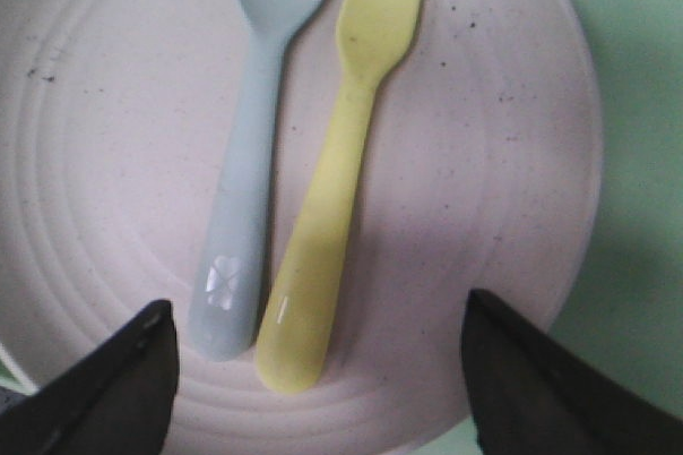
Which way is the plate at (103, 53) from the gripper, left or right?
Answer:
left
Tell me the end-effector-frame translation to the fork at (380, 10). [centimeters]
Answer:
1.7 centimeters right, 6.0 centimeters up, 9.5 centimeters forward
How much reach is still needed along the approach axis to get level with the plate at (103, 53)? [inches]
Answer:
about 3.8 inches
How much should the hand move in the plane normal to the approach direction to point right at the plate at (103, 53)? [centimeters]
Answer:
7.7 centimeters left, 4.6 centimeters up
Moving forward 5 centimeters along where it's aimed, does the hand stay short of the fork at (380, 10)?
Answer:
yep
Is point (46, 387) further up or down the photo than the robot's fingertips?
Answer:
down
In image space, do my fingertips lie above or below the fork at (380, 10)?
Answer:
below
